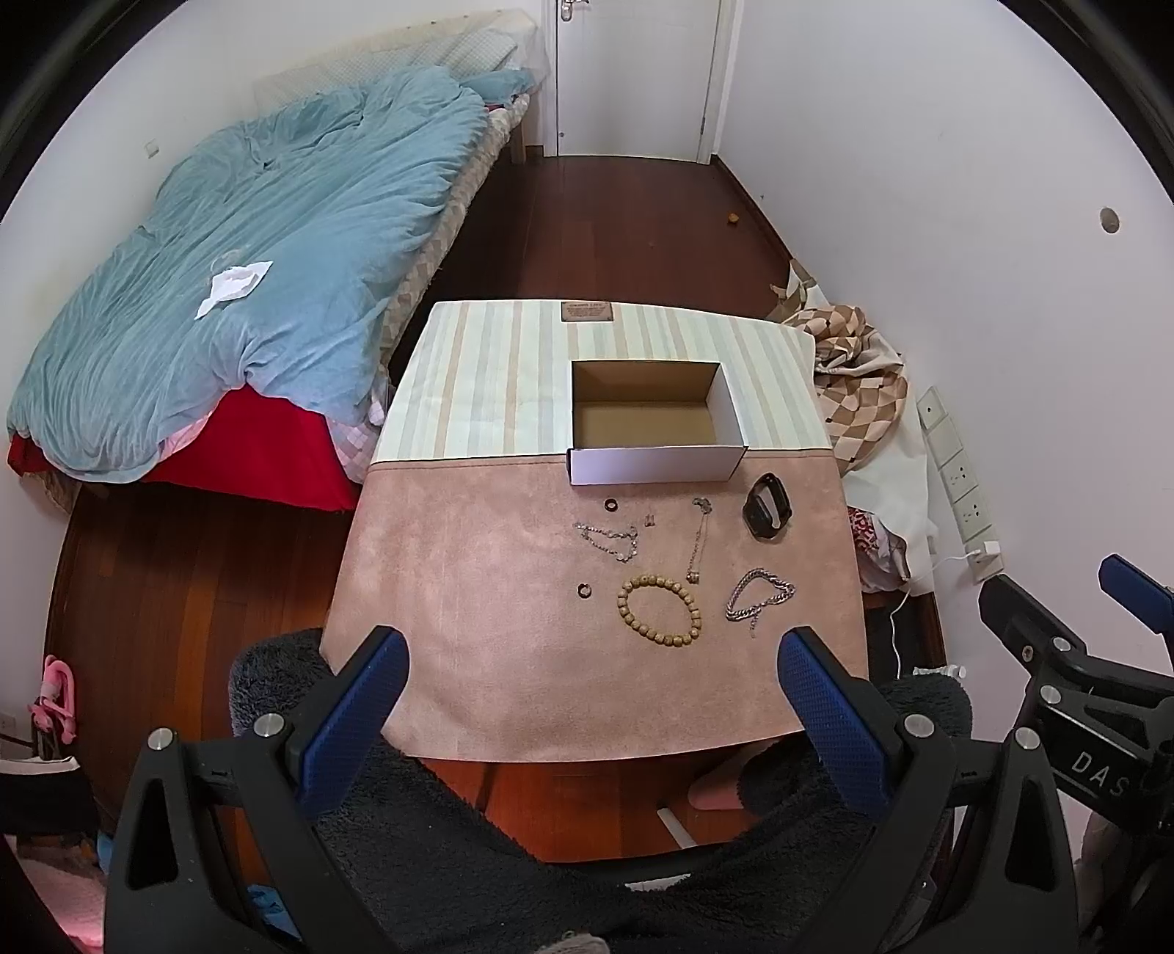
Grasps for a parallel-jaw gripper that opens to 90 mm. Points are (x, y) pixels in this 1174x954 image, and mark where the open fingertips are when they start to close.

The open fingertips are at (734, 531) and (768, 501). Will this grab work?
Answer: Yes

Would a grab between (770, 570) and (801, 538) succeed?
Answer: No

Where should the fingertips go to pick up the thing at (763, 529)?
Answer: [[737, 499], [777, 545]]

